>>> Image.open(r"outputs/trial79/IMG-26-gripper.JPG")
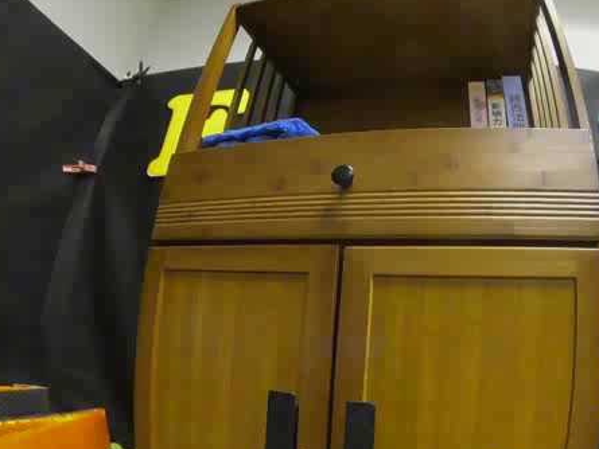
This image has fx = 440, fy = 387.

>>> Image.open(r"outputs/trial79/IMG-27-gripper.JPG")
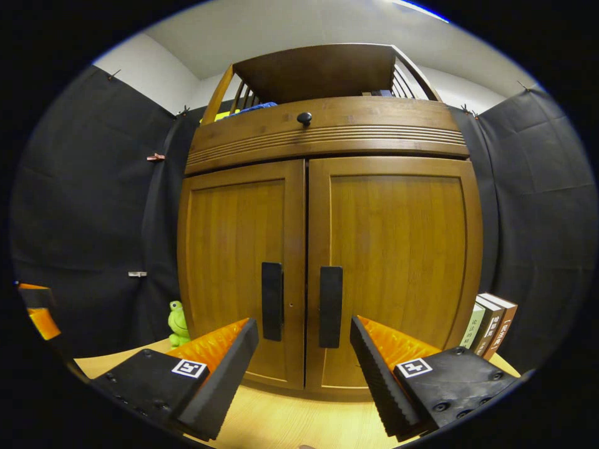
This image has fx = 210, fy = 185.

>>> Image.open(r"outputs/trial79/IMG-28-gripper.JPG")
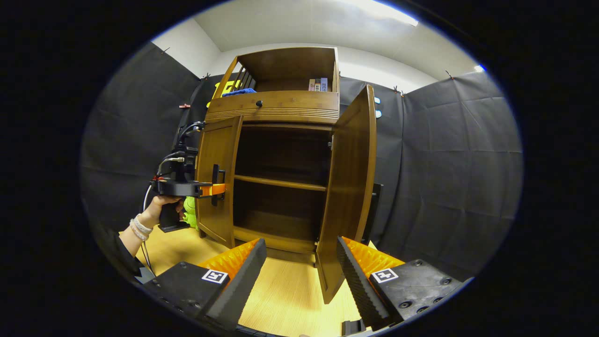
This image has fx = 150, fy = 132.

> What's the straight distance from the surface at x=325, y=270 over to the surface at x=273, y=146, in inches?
27.9 in
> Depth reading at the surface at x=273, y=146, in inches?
31.8 in
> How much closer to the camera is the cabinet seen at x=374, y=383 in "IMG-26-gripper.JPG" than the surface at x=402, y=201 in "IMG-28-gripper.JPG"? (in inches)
18.2 in
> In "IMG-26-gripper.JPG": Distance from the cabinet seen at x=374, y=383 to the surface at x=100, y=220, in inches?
40.9 in
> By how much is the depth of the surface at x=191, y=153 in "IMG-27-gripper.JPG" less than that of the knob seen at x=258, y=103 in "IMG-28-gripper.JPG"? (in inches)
4.0 in
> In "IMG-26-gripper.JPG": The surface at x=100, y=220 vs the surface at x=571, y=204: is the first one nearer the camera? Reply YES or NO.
NO
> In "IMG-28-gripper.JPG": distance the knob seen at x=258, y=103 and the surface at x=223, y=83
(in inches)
14.2 in
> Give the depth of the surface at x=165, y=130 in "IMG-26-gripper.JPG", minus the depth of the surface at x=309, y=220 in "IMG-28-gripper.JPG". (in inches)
14.8 in
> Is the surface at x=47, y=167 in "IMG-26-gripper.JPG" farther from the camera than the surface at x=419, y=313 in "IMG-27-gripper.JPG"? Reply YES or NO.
YES
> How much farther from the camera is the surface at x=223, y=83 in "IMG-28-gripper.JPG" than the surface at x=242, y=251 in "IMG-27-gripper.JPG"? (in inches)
9.6 in
